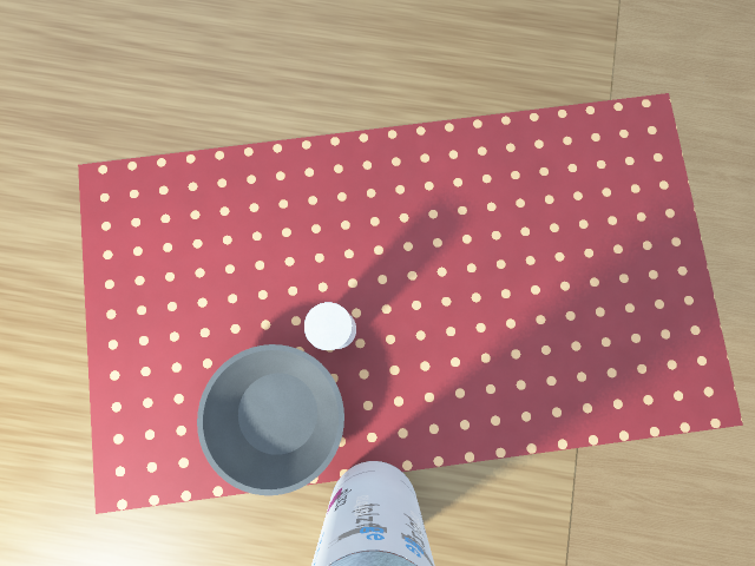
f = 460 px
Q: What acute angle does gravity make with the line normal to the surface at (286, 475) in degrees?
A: Approx. 54°.
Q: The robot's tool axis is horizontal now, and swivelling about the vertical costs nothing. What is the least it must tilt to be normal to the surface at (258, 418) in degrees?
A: Approx. 90°.
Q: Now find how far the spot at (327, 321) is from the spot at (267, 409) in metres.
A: Approx. 0.09 metres.
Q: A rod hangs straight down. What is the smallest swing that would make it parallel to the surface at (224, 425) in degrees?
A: Approx. 39°.
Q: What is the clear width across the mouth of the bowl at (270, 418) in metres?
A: Approx. 0.08 metres.
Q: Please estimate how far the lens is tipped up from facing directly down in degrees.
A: Approx. 7°.
